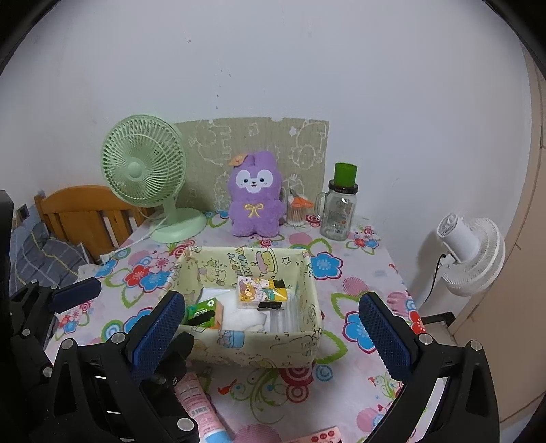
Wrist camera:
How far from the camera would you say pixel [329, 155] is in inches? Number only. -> 21.4
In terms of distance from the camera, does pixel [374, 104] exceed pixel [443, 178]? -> no
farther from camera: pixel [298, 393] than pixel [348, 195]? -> no
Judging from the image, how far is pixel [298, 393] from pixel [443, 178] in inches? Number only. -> 29.7
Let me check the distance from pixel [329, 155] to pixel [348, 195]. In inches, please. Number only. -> 6.1
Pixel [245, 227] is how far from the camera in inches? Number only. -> 20.0
